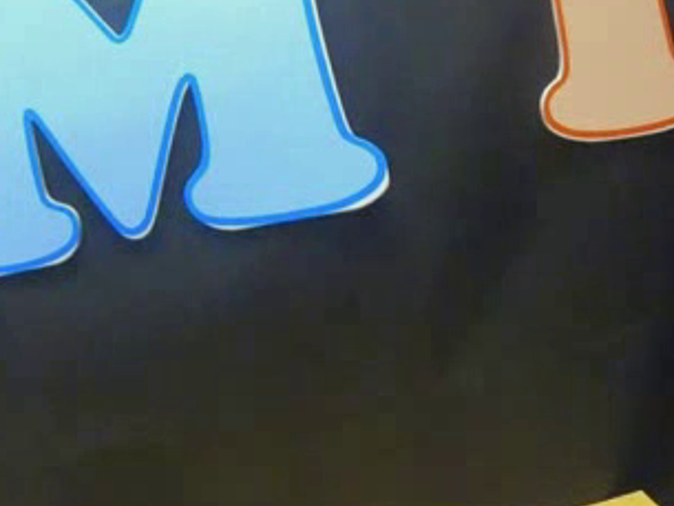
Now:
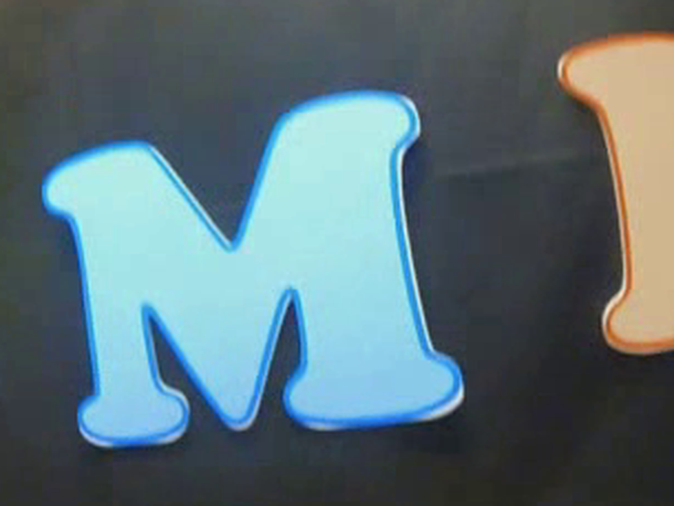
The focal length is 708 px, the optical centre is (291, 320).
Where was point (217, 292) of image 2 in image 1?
[106, 90]
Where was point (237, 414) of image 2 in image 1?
[133, 221]
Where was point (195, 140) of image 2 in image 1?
out of view
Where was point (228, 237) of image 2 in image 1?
[117, 30]
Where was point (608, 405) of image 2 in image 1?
[554, 204]
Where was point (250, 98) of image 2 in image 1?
out of view
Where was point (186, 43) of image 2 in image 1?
out of view
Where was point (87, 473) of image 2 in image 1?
out of view
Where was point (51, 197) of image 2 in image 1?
out of view
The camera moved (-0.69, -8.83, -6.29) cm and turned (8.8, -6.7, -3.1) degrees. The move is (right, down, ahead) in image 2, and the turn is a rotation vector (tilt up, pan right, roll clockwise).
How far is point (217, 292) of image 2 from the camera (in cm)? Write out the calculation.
In image 1: (106, 90)
Lens distortion: too large to triangulate
Depth ≈ 55.9 cm
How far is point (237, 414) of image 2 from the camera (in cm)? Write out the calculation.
In image 1: (133, 221)
Lens distortion: too large to triangulate
Depth ≈ 56.3 cm
